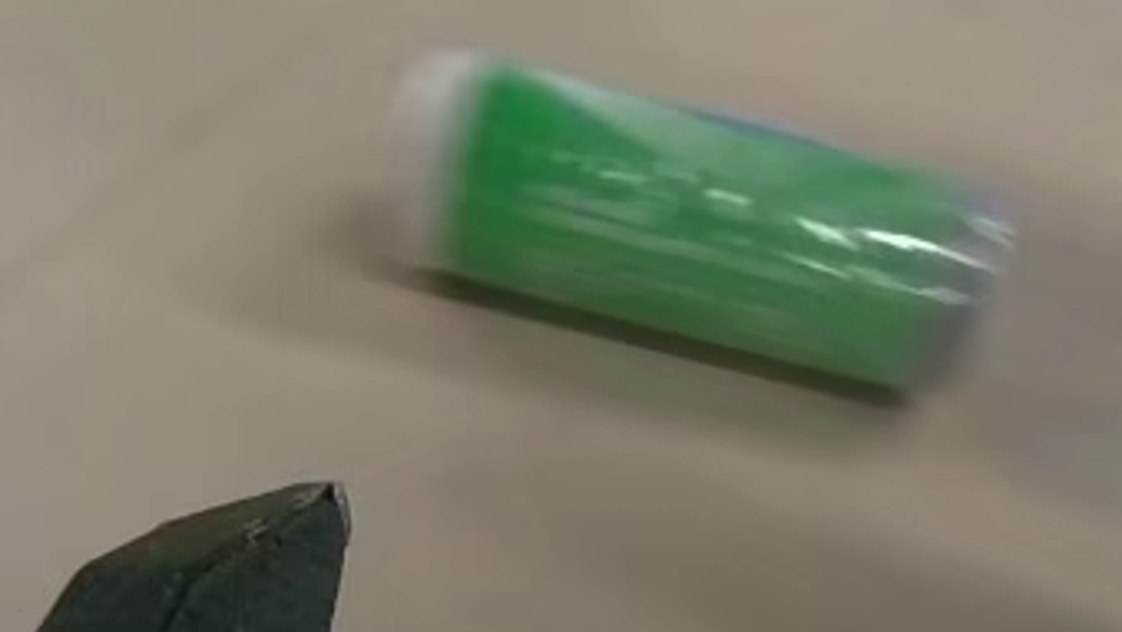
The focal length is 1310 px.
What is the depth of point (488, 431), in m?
0.278
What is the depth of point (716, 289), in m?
0.299
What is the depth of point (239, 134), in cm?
33.5
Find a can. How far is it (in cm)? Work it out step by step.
Pixel: (703, 226)
Opposite edges: (417, 154), (981, 297)
Span in the image = √((981 - 417)² + (297 - 154)²) = 582 px
True span ≈ 13.3 cm
Depth = focal length × true span / span in the image = 1310 × 13.3 / 582 = 29.9 cm
